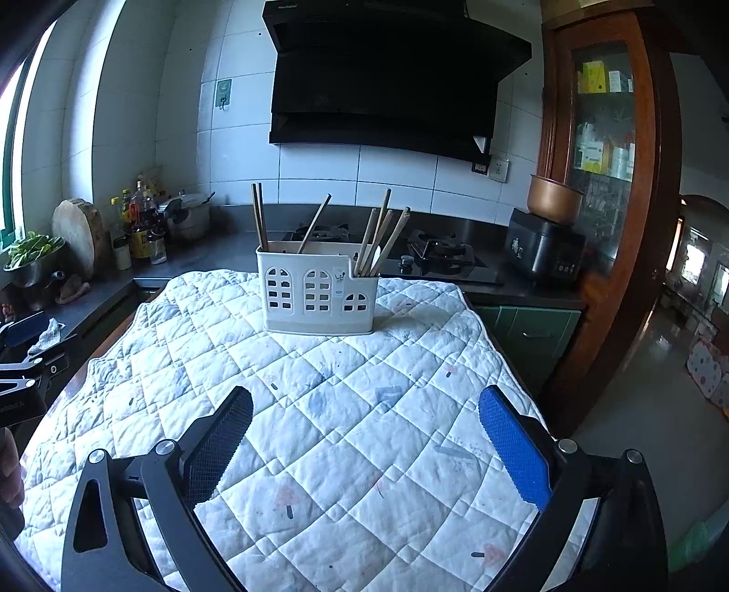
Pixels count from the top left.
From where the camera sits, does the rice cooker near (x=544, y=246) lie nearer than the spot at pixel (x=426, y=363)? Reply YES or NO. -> NO
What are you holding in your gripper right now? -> Nothing, it's empty.
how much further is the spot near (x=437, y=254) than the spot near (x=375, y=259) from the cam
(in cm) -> 50.8 cm
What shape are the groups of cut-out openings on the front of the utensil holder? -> They are shaped like small arched windows divided into panes.
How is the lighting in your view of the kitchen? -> It's fairly dim and bluish, with daylight coming in from the left side.
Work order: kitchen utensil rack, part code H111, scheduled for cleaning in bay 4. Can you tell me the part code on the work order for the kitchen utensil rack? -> The part code is H111.
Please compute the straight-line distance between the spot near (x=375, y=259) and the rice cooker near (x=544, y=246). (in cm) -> 70.1 cm
